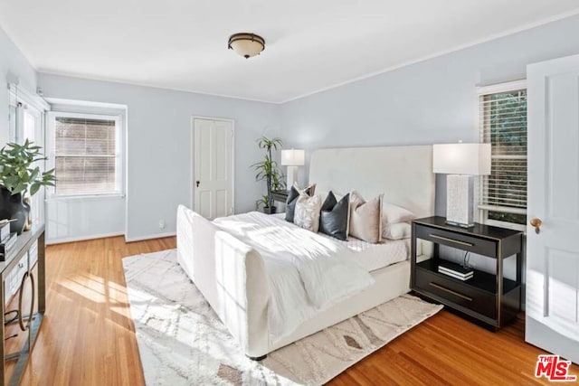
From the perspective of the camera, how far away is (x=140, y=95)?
4789 mm

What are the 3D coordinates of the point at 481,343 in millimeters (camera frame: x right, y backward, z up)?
(1437, -2268, -1123)

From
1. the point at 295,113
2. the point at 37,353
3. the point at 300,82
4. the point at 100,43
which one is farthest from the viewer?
the point at 295,113

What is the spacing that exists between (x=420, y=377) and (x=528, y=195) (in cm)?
151

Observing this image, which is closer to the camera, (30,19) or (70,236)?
(30,19)

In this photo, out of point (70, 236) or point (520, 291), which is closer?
point (520, 291)

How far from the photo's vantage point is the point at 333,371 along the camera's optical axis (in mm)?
1920

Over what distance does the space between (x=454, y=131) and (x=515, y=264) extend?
1.39 m

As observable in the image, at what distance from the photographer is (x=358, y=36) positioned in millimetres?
2893

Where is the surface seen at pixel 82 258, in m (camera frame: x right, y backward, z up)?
(-2.84, -4.16, -0.89)

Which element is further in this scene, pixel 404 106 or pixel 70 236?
pixel 70 236

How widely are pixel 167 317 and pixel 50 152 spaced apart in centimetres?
388

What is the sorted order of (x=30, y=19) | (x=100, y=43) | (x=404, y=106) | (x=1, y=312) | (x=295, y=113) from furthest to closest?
(x=295, y=113) > (x=404, y=106) > (x=100, y=43) > (x=30, y=19) > (x=1, y=312)

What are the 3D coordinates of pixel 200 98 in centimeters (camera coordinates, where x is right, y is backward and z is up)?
(-156, -530, 165)

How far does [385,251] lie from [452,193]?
821 mm

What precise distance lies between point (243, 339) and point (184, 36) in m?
2.72

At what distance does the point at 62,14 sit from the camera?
251 cm

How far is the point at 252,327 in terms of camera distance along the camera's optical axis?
198 centimetres

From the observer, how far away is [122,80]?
4.51m

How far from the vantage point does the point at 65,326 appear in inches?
96.3

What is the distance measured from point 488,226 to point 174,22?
130 inches

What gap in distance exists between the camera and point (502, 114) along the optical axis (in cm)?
280

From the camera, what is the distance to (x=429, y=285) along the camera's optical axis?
2.85 meters
